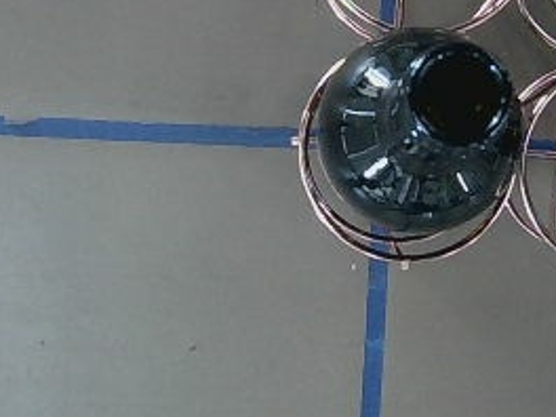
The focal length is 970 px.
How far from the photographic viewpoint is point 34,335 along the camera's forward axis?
51.0 centimetres

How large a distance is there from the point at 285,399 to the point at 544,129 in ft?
0.627

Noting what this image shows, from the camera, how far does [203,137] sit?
494 mm

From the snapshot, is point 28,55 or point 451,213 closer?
point 451,213

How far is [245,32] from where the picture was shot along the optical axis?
1.596ft

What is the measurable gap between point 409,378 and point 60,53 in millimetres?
240

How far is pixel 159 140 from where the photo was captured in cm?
49.5

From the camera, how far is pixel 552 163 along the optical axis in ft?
1.584

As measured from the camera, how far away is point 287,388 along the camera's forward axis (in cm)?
50.4

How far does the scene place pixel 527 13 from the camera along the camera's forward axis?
439mm

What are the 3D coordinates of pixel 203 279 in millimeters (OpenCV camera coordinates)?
(-37, 36, 501)

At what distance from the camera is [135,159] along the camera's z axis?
49.7cm

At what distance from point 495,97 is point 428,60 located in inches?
0.75

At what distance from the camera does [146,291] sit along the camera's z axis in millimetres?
504

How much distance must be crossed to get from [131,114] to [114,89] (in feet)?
0.049

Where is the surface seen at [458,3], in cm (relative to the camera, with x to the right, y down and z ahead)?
(9.0, -10.3, 47.8)

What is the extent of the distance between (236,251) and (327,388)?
0.277 ft

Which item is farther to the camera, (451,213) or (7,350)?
(7,350)

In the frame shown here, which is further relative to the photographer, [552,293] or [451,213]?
[552,293]

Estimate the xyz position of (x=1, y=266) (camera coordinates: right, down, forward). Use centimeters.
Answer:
(-13.8, 2.9, 50.7)

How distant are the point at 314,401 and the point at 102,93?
189mm
